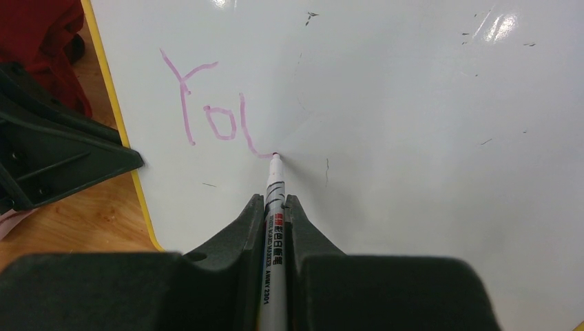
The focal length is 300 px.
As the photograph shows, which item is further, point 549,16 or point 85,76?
point 85,76

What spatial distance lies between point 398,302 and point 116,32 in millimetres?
211

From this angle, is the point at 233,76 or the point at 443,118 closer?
the point at 443,118

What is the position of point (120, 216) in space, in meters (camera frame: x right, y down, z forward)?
(-0.201, 0.063, 0.351)

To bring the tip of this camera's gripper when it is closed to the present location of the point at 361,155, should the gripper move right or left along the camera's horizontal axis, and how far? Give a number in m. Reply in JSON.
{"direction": "right", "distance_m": 0.050}

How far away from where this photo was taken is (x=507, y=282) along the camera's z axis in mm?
195

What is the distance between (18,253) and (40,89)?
0.813 feet

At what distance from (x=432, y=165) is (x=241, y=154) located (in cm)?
12.0

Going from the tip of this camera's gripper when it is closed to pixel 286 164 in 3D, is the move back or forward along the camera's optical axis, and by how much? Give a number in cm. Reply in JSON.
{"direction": "forward", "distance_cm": 4.9}

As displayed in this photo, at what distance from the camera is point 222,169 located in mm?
216

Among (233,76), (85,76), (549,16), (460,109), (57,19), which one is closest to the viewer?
(549,16)

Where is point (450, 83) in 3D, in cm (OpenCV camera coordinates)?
(8.0, -4.0, 14.6)

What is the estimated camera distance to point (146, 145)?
22.2 cm

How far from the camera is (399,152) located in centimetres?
17.1

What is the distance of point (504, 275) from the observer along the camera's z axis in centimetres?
19.3

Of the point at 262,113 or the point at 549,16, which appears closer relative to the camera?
the point at 549,16

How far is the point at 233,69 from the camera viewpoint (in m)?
0.173

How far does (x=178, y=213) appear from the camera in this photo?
25.6cm

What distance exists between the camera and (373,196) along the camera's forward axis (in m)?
0.191

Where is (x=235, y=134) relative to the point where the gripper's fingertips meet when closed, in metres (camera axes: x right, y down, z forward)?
(-0.029, -0.039, 0.047)

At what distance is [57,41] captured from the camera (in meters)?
0.275

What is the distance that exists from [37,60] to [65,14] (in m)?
0.050

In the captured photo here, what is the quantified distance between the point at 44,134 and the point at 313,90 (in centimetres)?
18.8

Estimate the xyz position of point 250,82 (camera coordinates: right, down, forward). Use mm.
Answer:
(-23, -48, 175)

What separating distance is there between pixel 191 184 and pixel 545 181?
0.227 meters

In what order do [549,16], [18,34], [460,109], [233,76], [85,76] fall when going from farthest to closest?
[85,76]
[18,34]
[233,76]
[460,109]
[549,16]

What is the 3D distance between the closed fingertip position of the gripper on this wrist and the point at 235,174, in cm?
7.4
